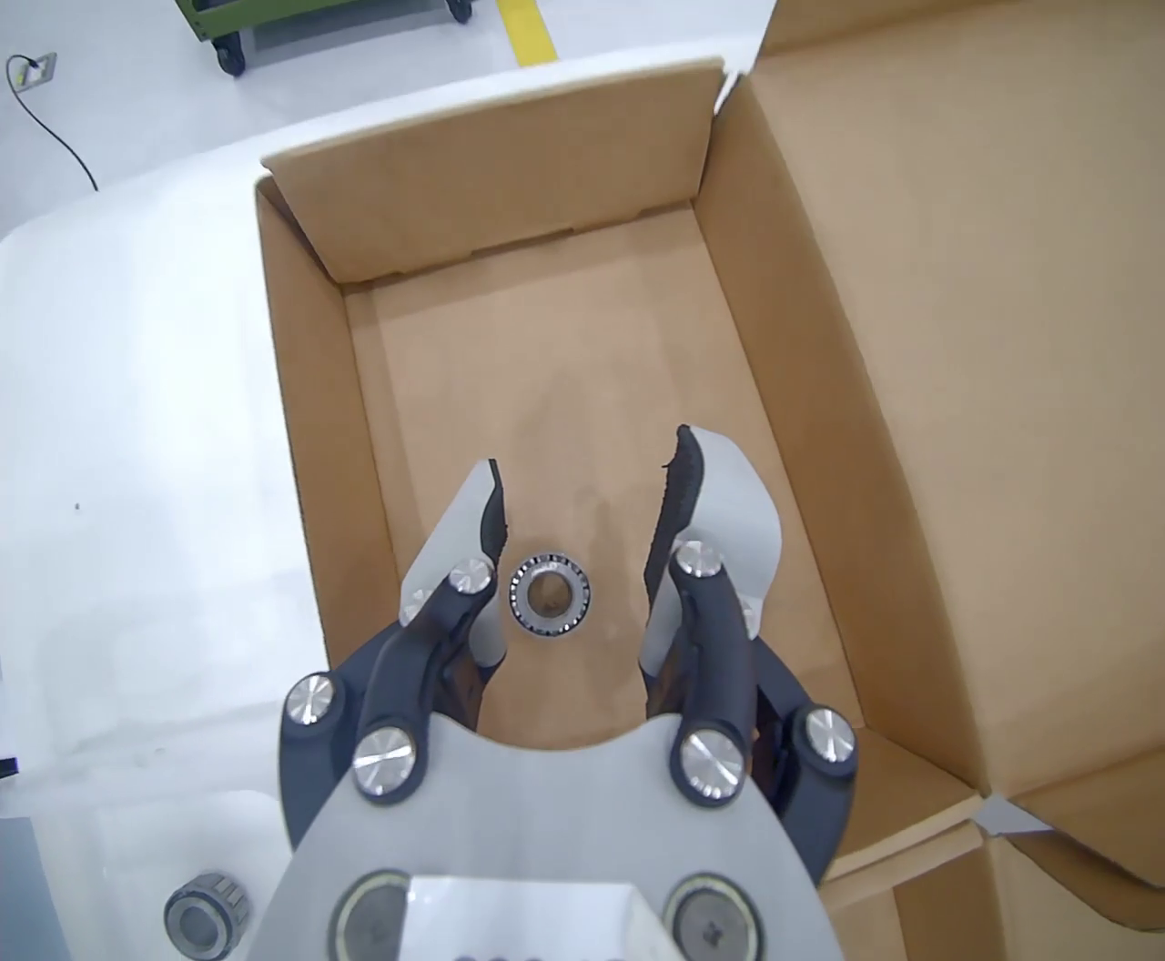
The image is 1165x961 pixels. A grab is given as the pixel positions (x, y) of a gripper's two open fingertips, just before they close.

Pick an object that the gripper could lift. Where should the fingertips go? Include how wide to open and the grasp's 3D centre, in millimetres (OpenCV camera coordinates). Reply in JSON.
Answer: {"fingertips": [[493, 566], [608, 614]], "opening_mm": 58, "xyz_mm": [-9, 60, 202]}

